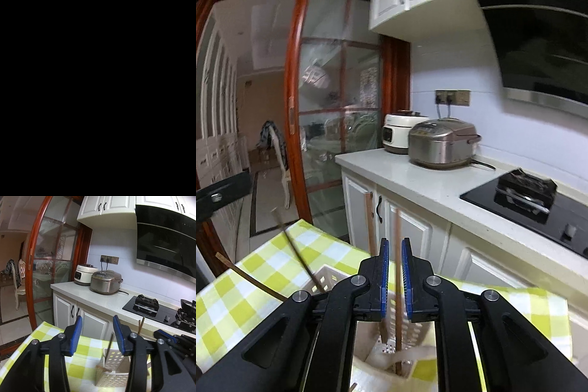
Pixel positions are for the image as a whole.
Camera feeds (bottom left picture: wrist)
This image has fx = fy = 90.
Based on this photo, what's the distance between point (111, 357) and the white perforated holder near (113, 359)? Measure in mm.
~13 millimeters
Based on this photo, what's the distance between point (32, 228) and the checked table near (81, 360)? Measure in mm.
~1167 millimeters
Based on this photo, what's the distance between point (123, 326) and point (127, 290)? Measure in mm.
~1040 millimeters
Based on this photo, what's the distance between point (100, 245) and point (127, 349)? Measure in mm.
~1335 millimeters
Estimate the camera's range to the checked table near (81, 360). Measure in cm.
It's 30 centimeters away.
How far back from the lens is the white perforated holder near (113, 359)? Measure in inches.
Approximately 9 inches.
